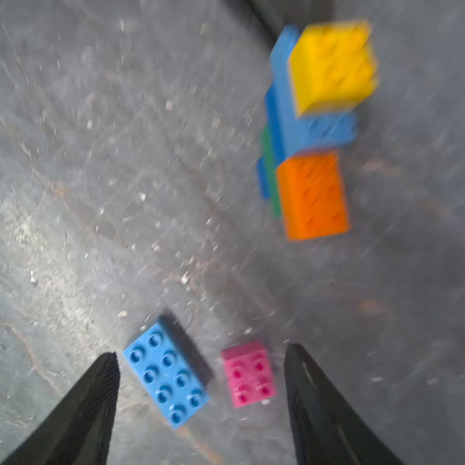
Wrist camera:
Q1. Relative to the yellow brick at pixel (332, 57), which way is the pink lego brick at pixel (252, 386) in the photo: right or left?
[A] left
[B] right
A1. A

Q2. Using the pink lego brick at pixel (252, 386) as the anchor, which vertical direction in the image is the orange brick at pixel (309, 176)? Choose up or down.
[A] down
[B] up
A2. B

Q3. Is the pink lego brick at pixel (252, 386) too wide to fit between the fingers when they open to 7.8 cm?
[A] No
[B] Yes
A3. A

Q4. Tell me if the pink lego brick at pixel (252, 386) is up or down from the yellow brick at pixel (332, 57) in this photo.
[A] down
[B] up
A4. A

